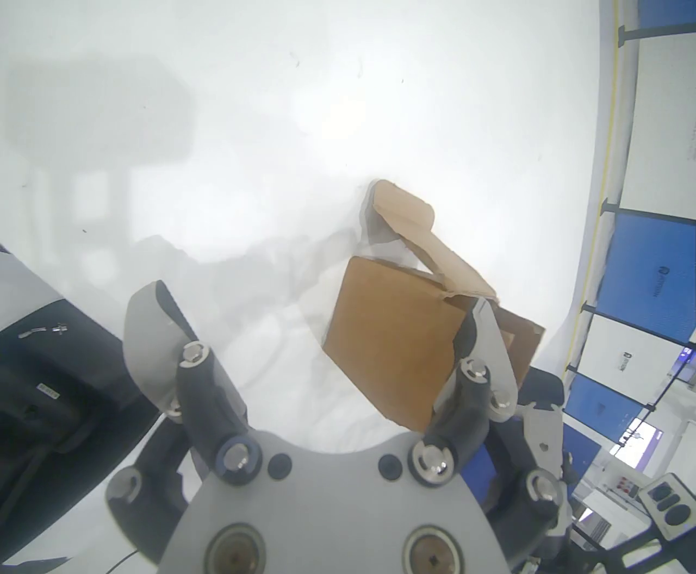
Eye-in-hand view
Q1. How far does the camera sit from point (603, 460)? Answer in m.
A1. Approx. 3.905 metres

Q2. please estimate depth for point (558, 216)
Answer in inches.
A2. Approx. 15.1 inches

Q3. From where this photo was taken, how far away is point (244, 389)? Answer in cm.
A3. Approx. 18.8 centimetres

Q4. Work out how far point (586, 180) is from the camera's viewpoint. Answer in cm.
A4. Approx. 40.1 centimetres

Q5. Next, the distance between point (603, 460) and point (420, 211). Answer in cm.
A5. Approx. 644.9 centimetres

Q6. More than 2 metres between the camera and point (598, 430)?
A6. Yes

